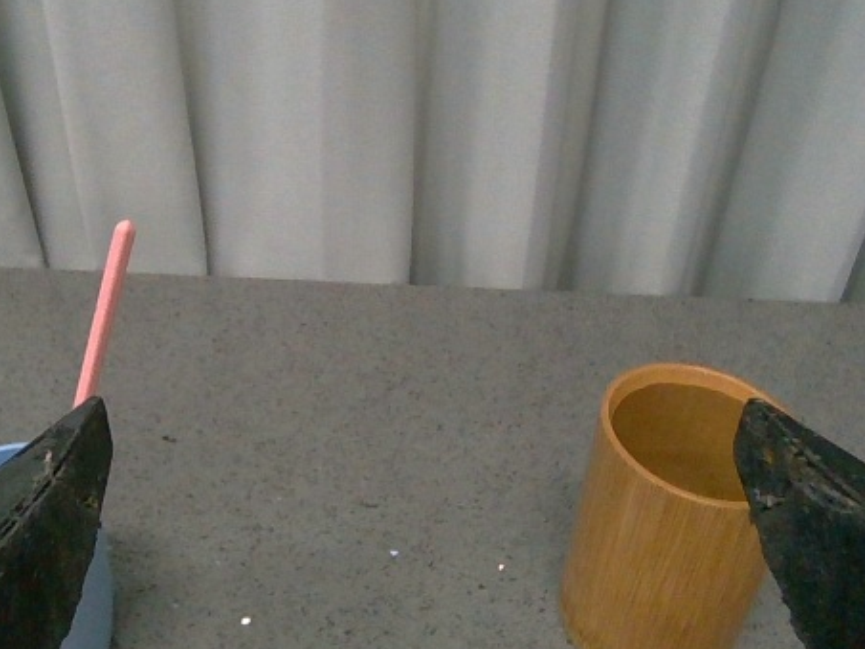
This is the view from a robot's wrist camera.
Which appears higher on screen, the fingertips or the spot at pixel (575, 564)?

the fingertips

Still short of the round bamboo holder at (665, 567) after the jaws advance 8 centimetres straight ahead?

yep

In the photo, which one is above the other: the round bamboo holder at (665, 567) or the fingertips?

the fingertips

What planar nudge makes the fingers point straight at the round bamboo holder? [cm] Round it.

right by 12 centimetres, down by 20 centimetres

